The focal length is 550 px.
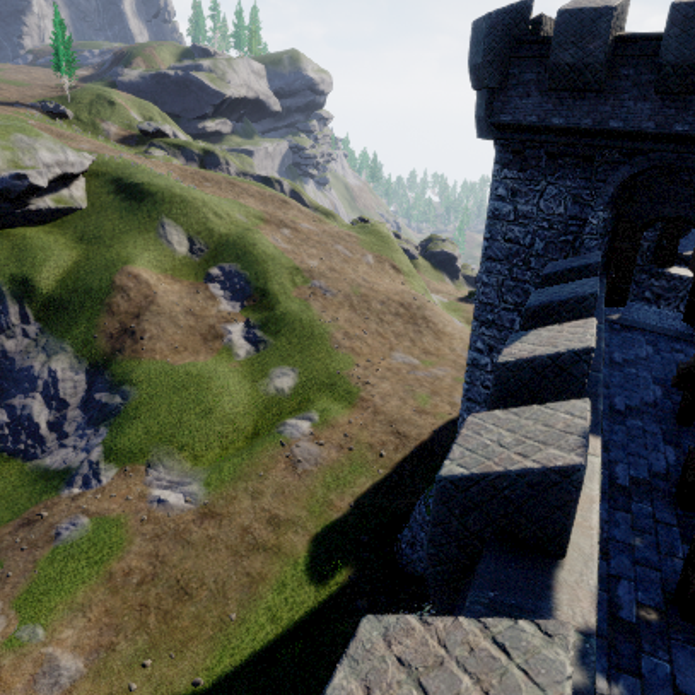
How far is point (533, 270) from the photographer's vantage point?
15.9 metres

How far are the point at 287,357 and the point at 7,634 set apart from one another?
19816 millimetres

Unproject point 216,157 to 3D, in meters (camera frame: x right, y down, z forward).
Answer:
(-15.74, -23.06, 66.51)

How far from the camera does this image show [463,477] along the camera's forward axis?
4.93 meters

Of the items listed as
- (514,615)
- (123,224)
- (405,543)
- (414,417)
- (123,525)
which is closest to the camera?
(514,615)

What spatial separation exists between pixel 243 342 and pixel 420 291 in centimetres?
1781

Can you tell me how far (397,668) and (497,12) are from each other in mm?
15522

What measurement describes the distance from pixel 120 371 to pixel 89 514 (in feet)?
37.4

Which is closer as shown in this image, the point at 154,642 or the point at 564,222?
the point at 564,222

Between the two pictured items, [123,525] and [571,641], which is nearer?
[571,641]

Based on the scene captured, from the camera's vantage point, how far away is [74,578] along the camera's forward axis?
20.7 meters

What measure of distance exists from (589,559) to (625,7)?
1362 cm

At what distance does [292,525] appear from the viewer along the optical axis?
22350mm

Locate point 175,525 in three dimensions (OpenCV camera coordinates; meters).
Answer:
(-6.88, 7.12, 22.81)

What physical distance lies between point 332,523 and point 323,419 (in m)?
7.33

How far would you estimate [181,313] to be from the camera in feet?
126

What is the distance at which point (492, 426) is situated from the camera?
566 centimetres

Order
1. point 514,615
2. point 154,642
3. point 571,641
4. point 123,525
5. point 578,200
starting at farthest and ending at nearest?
point 123,525
point 154,642
point 578,200
point 514,615
point 571,641

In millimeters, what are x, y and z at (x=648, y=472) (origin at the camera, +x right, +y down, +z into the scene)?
(4484, 1846, 7931)

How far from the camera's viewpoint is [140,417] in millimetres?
29698

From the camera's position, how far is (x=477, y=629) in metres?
3.17

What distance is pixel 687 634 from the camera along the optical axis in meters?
5.36

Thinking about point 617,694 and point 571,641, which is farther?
point 617,694
